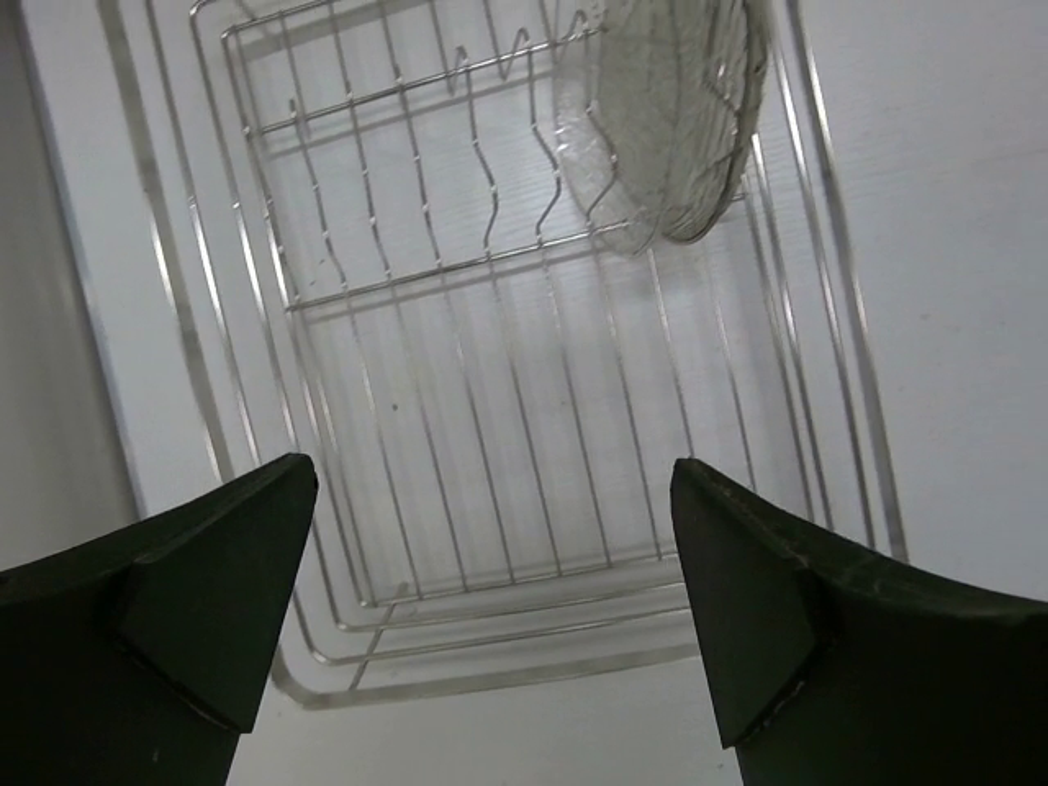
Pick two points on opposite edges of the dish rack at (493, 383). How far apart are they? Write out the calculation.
Real span ≈ 42.3 cm
Opposite edges: (190, 369), (847, 240)
Span in pixels = √((847 - 190)² + (369 - 240)²) = 670 px
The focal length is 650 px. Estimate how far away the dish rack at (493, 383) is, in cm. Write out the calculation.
Depth = focal length · real span / span in pixels = 650 · 42.3 / 670 = 41.0 cm
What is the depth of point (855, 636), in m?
0.068
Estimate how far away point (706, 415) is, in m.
0.389
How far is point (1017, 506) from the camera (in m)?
0.368
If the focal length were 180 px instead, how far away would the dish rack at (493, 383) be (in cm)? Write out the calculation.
Depth = focal length · real span / span in pixels = 180 · 42.3 / 670 = 11.4 cm
